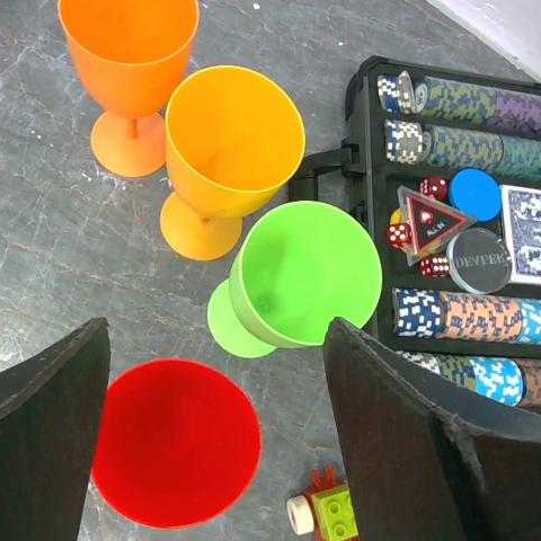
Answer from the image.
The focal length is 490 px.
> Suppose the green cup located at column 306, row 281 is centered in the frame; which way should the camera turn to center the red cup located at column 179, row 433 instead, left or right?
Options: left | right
left
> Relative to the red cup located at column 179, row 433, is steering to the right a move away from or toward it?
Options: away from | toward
away from
